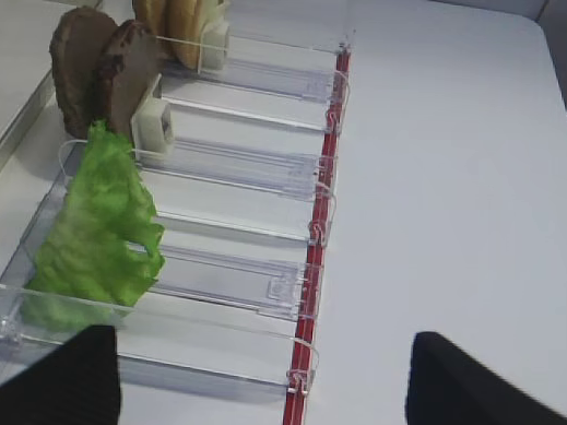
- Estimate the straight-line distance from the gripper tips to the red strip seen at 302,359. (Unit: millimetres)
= 196
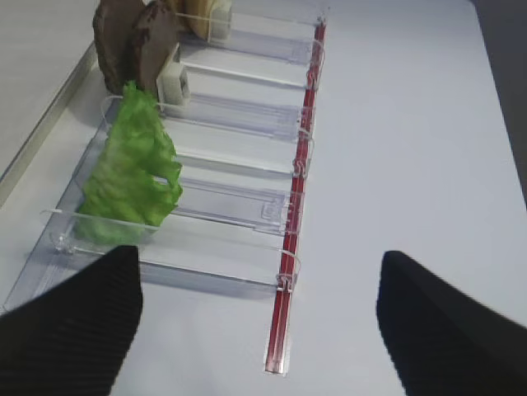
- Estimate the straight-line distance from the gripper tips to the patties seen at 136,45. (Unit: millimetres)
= 251
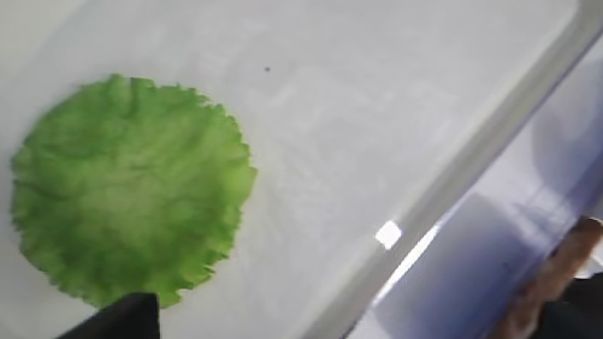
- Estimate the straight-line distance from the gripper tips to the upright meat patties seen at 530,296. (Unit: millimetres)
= 130
